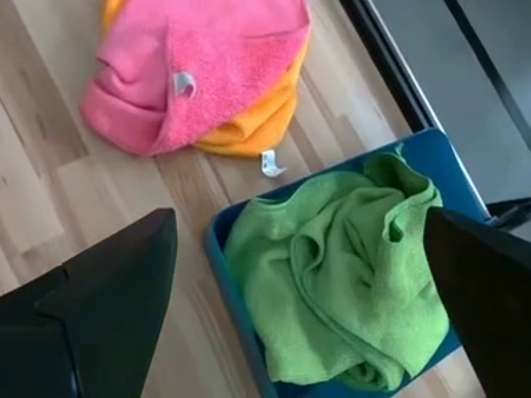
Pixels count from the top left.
(1) Where does the top orange towel near [250, 133] sit, left or right, with respect to the gripper?
Solution: left
(2) Does the end effector need a leftward or rightward shift to align with the pink towel near [202, 43]?
Solution: left
(3) Robot self-check: advance 6 in in gripper direction; still short of the pink towel near [202, 43]?
Solution: yes
(4) How should I move, left or right, to get my gripper in line with the blue basket near [426, 148]?
Solution: right
(5) Still short of the blue basket near [426, 148] after the jaws advance 20 in straight ahead?
Solution: no
(6) How far does the arm still need to advance before the fingertips are even with the top orange towel near [250, 133]?
Solution: around 11.7 in
